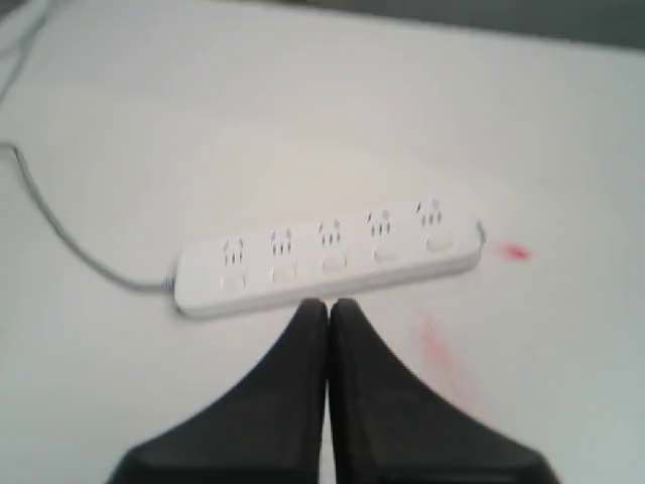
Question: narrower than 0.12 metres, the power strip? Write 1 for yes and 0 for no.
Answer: 1

